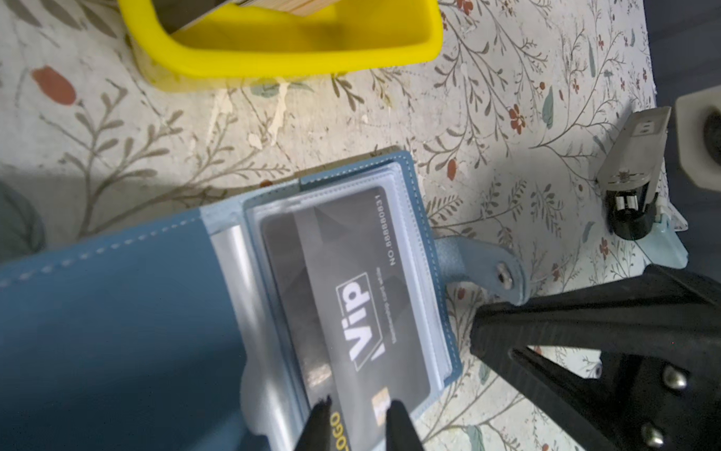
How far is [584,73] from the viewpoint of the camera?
30.8cm

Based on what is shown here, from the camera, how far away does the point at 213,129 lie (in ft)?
0.359

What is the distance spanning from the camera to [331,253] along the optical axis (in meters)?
0.114

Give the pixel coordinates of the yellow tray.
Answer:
[287,53]

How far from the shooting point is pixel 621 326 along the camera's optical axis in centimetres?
11.3

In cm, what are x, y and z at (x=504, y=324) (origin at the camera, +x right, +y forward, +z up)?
(5.3, 13.2, -3.4)

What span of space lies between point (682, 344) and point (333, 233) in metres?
0.107

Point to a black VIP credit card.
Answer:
(344, 299)

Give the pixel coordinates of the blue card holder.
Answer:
(70,343)

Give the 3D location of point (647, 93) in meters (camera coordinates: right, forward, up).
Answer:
(0.345, 0.430, 0.148)

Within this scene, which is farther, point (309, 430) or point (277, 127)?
point (277, 127)

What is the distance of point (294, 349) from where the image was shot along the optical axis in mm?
104

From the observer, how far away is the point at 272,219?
0.336 ft

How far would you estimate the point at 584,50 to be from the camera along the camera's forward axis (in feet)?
1.022

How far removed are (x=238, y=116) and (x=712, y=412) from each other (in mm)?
165

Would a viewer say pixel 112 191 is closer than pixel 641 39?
Yes

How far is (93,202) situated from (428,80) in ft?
0.483

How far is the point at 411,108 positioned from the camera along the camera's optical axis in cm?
16.7

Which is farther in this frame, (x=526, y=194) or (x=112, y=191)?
(x=526, y=194)

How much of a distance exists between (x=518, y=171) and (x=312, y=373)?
0.183m
